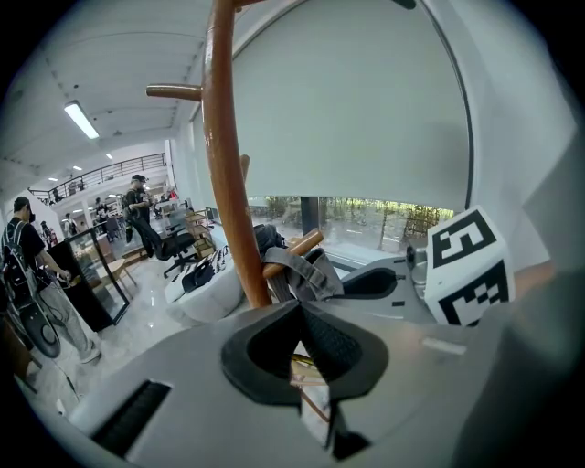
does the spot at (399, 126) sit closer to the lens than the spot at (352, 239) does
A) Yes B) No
A
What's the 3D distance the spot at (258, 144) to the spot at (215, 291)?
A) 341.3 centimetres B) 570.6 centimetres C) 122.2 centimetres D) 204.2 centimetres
C
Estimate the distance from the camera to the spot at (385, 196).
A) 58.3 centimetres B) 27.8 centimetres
A
